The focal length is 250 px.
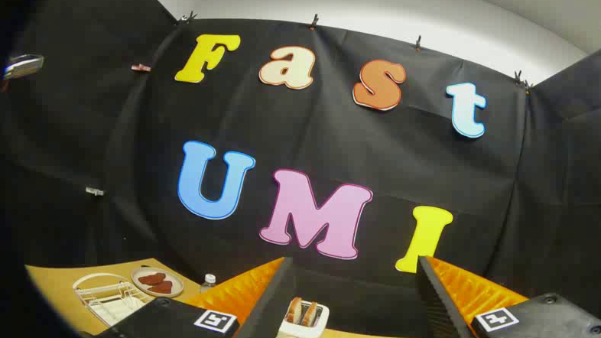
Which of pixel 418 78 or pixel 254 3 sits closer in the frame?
pixel 418 78

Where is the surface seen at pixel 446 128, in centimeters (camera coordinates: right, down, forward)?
(53.7, -17.6, 80.8)

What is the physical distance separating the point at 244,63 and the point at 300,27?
1.055 ft

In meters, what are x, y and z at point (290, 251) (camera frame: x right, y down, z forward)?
(-0.045, 0.327, 0.830)

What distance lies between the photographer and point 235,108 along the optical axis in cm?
94.6

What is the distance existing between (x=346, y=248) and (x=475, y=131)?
0.704 meters

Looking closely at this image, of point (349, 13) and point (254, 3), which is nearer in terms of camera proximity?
point (349, 13)

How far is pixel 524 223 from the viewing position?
0.655 m

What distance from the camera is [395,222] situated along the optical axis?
788 millimetres

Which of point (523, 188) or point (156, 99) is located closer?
point (523, 188)

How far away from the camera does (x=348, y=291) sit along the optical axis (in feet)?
2.550

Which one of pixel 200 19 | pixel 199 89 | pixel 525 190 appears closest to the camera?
pixel 525 190

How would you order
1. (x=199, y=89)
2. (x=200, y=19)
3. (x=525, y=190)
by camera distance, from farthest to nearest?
(x=200, y=19), (x=199, y=89), (x=525, y=190)

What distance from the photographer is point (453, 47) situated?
3.100 feet

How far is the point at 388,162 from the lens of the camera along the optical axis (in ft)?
2.703

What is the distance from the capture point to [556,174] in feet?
1.880

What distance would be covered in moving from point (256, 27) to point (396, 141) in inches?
35.56

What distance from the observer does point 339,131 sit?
2.844ft

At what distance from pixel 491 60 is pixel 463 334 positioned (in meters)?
1.433

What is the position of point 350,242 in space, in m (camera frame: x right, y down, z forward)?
(0.158, 0.287, 0.801)

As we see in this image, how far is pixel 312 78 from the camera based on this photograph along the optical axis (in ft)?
3.033

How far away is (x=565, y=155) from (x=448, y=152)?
51.4 cm

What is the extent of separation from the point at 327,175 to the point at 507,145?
0.748 meters
